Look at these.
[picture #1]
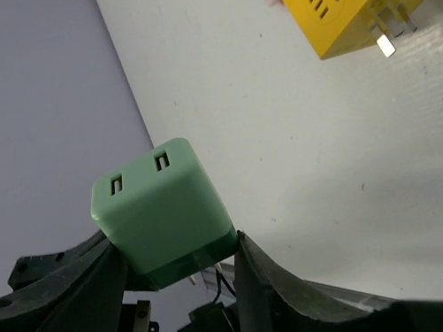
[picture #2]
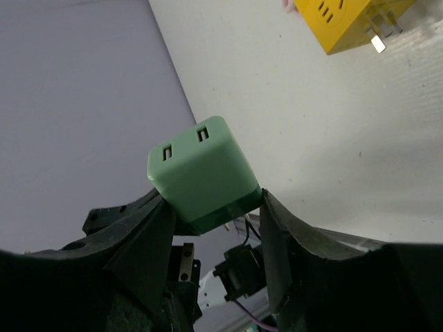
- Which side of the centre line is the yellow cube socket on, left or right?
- Right.
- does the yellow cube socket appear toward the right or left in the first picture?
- Right.
